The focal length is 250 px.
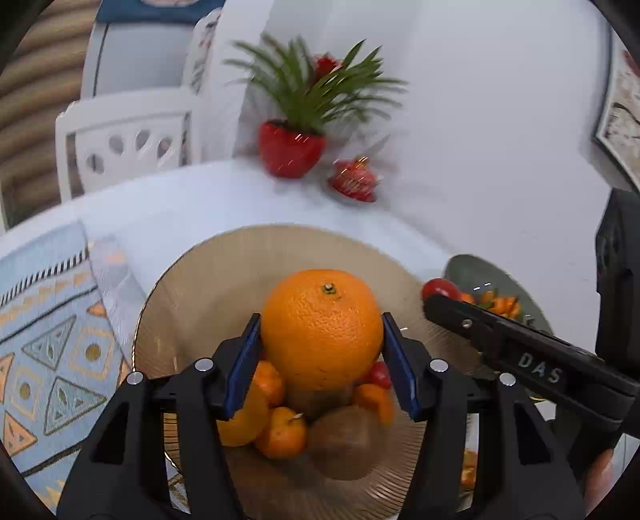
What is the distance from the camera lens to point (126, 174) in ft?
1.288

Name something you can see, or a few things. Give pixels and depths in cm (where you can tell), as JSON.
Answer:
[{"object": "patterned blue cloth", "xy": [44, 340]}, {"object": "large orange", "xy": [322, 328], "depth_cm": 8.9}, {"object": "amber ribbed bowl", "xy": [200, 288], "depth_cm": 19.0}, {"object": "kiwi", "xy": [344, 440], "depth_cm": 11.7}]

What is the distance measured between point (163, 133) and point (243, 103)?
20.0 centimetres

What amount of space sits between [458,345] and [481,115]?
17.57 inches

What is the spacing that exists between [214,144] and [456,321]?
2.174 ft

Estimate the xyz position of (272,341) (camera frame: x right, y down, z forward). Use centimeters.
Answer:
(-2.0, 3.5, 9.6)

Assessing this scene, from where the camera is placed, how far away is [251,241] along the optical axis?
23.2cm

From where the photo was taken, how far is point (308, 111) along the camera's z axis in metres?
0.430

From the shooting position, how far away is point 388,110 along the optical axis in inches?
18.62

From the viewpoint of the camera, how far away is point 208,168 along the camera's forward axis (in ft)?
1.551

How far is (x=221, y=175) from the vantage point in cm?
46.2

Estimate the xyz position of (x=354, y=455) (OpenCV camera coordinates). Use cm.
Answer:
(2.1, 12.0, 11.1)

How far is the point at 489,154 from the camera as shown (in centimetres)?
38.1

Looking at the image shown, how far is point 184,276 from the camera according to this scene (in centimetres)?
17.4

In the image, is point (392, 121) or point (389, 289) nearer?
point (389, 289)

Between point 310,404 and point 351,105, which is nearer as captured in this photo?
point 310,404

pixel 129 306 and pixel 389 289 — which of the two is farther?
pixel 389 289

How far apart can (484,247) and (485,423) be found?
1.677 ft
